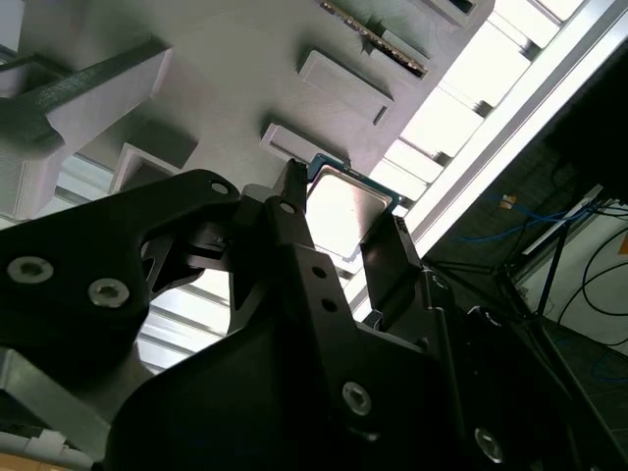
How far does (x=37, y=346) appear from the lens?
6.0cm

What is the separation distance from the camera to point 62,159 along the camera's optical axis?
0.122 meters

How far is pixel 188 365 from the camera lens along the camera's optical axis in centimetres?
6.6

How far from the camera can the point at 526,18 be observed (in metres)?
0.217

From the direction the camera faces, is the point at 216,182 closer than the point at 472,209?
Yes

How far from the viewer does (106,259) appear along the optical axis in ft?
0.239

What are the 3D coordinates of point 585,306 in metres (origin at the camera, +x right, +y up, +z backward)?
(0.942, -0.254, -1.330)

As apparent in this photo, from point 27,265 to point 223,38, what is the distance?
0.189m

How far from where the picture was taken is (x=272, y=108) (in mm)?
237

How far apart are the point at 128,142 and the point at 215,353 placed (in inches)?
7.02

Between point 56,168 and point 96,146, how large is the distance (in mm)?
150

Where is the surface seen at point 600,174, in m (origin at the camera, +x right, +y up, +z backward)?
(0.721, 0.149, -0.965)

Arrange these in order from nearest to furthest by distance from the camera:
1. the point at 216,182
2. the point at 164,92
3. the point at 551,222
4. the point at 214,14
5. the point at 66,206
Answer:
the point at 216,182
the point at 214,14
the point at 164,92
the point at 66,206
the point at 551,222

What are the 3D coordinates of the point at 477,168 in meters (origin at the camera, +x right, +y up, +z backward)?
(0.114, 0.045, -0.270)

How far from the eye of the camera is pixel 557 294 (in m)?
1.293

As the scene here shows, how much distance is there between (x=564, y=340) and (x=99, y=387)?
74.01 inches

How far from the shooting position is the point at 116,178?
0.221m

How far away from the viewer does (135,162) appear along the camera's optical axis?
0.233 metres

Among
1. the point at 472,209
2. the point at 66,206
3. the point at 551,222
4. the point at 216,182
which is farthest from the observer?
the point at 472,209

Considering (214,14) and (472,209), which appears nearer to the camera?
(214,14)

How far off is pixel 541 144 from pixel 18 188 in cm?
130.8

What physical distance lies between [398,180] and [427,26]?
9.9 cm

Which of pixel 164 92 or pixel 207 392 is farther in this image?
pixel 164 92
